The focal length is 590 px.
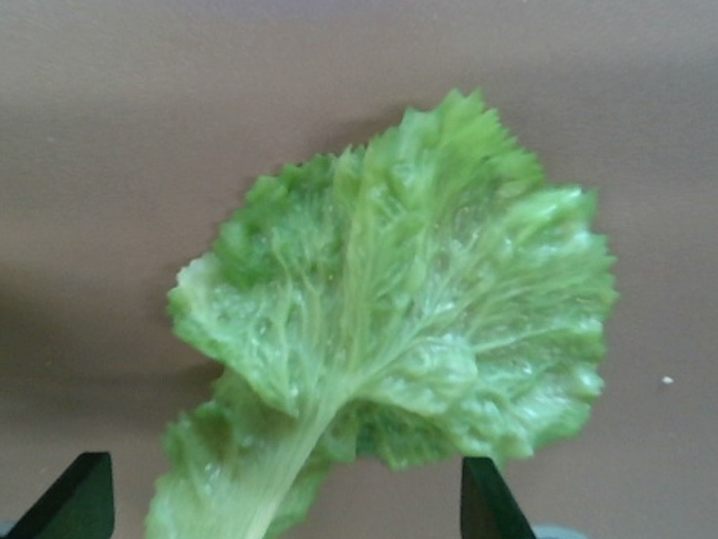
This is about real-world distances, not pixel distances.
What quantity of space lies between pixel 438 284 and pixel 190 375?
0.085 m

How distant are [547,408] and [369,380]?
0.184 ft

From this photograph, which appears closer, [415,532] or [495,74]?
[495,74]

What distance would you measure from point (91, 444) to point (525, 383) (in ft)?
0.465

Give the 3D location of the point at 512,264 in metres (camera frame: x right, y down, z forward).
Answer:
(0.041, -0.002, 0.162)

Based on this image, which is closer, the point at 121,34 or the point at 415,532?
the point at 121,34

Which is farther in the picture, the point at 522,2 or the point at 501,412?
the point at 501,412

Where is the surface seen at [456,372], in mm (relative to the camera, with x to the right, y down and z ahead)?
(27, 28, 164)

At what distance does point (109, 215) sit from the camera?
0.543 ft

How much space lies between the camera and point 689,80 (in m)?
0.158

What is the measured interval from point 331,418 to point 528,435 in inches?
2.34

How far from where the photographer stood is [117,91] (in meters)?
0.153

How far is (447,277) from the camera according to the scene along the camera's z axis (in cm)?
16.1

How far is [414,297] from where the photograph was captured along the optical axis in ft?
0.523

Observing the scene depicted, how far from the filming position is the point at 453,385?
6.44 inches

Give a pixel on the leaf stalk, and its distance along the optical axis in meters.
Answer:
(238, 521), 0.166 meters

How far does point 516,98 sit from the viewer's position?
0.158 meters

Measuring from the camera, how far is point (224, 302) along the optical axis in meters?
0.164
